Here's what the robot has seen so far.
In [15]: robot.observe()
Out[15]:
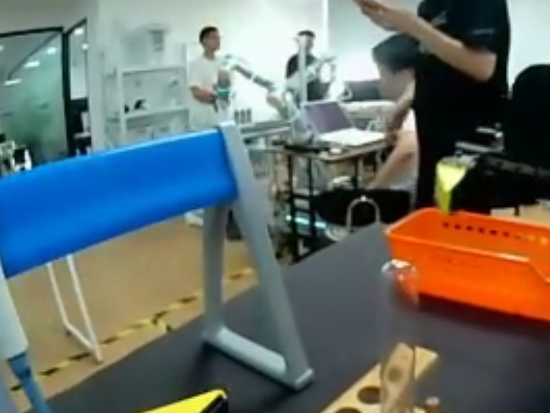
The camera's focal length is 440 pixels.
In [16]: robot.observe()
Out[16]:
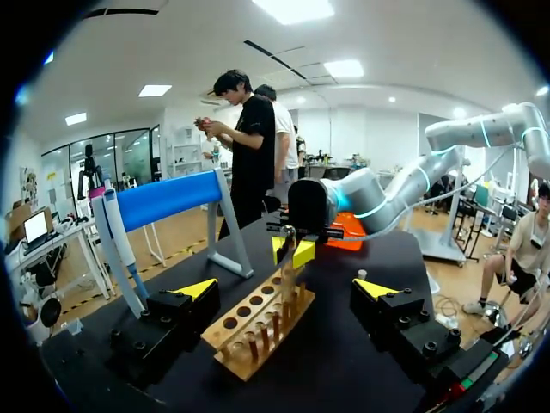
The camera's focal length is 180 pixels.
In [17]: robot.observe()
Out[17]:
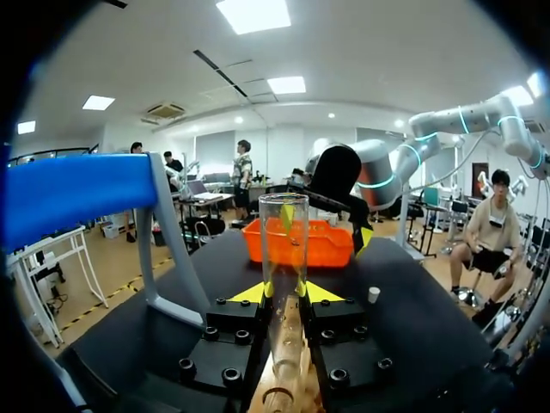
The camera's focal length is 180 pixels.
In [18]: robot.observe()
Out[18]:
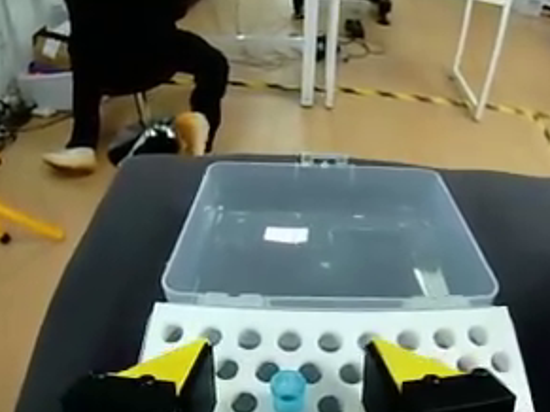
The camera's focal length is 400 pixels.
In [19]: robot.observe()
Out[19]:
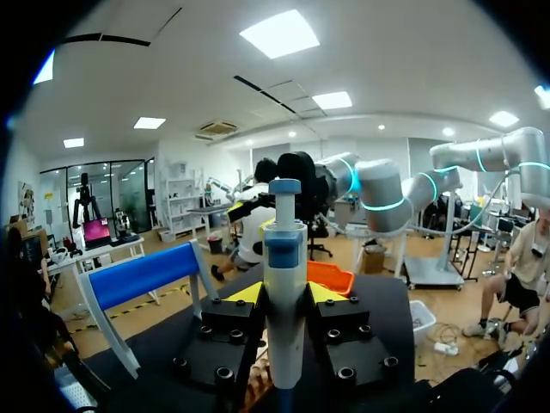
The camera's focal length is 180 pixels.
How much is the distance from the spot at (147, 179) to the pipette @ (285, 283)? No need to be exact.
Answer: ~6.2 m.
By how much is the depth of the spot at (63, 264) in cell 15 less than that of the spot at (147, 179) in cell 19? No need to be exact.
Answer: 1.3 m.
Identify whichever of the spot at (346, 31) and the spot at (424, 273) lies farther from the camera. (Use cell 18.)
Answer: The spot at (346, 31).
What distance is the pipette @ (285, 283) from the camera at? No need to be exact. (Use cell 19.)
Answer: ~0.1 m.
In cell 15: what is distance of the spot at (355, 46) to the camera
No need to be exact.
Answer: ~6.0 m.
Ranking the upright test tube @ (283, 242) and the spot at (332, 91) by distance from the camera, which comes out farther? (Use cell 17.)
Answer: The spot at (332, 91).
